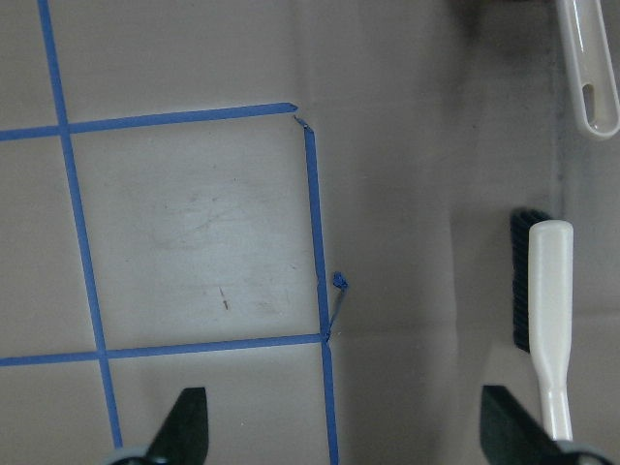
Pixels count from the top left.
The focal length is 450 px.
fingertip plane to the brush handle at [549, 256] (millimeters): 249
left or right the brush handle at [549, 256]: right
